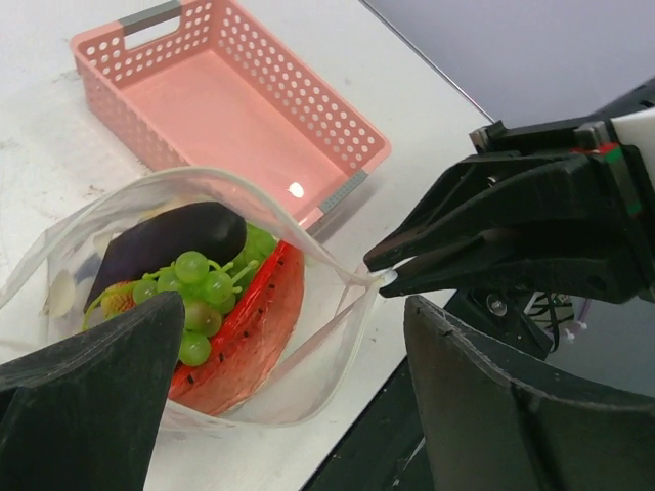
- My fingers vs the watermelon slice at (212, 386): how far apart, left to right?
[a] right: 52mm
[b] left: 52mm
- b
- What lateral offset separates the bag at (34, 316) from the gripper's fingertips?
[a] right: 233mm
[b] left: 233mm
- b
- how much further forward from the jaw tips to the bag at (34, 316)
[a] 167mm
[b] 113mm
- b
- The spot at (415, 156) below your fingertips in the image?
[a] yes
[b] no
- b
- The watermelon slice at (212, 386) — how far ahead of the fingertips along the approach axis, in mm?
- 22mm
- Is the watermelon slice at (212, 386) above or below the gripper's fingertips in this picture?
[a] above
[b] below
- b
